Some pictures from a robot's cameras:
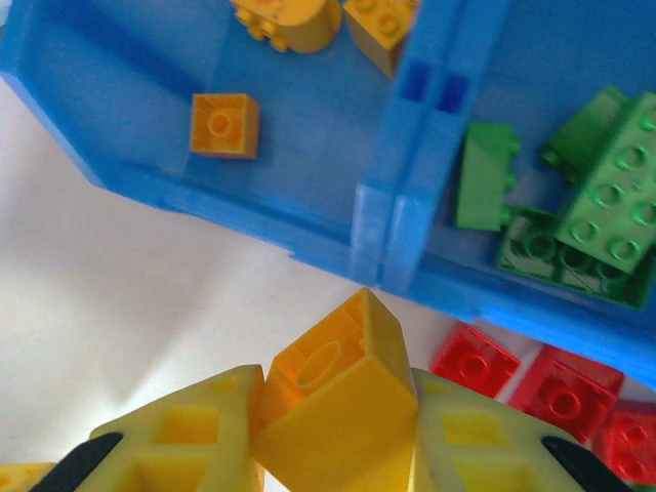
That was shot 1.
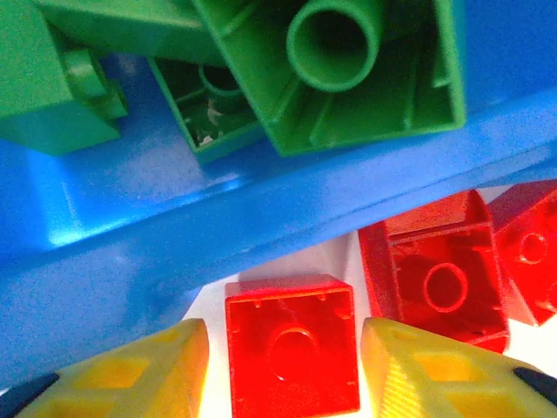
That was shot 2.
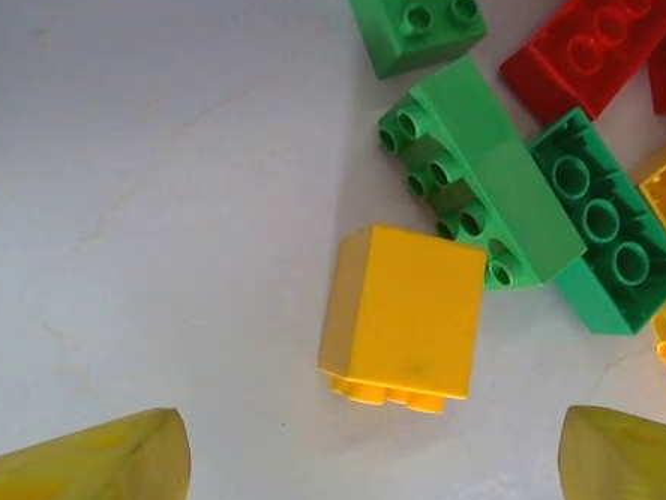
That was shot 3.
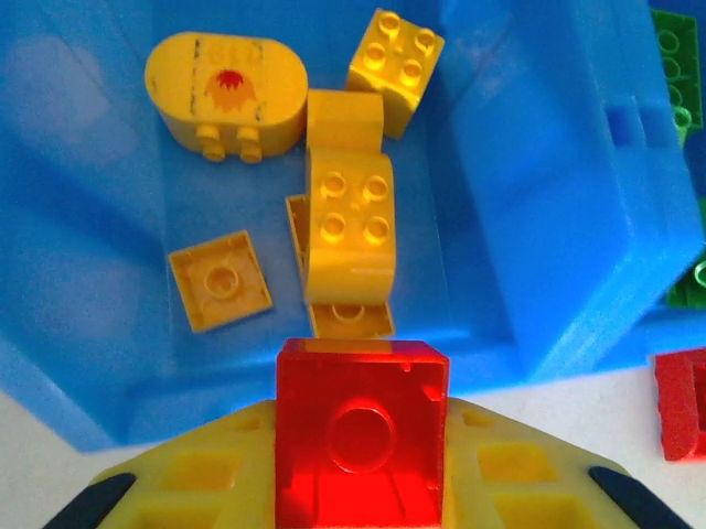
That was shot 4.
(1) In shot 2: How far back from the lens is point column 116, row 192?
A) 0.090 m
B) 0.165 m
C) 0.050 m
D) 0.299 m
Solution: A
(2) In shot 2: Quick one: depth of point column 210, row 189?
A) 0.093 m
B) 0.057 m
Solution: A
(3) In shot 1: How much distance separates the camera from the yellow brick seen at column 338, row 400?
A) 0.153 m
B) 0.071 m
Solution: B
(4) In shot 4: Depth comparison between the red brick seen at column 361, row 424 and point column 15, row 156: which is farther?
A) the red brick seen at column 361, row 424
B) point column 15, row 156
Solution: B
